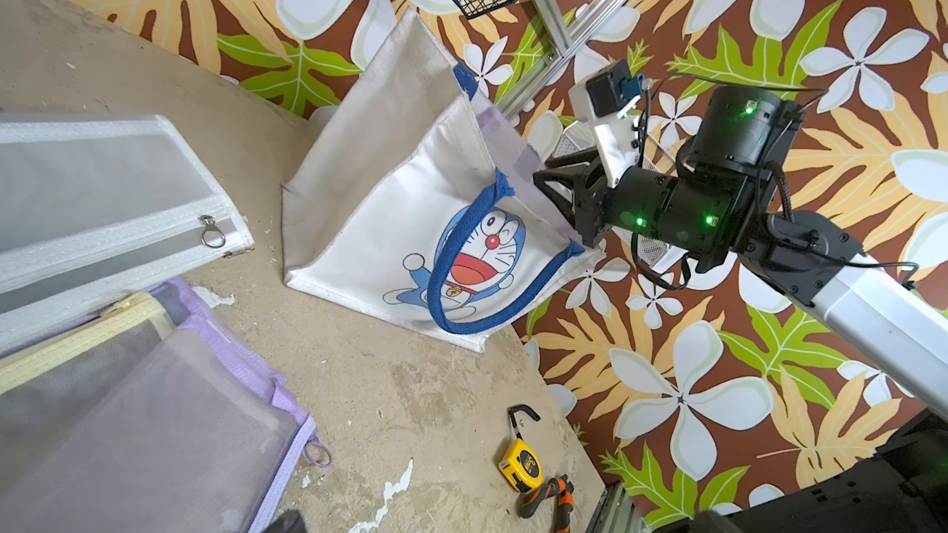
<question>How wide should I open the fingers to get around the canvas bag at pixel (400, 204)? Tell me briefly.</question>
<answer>The breadth of the canvas bag at pixel (400, 204) is about 0.22 metres.</answer>
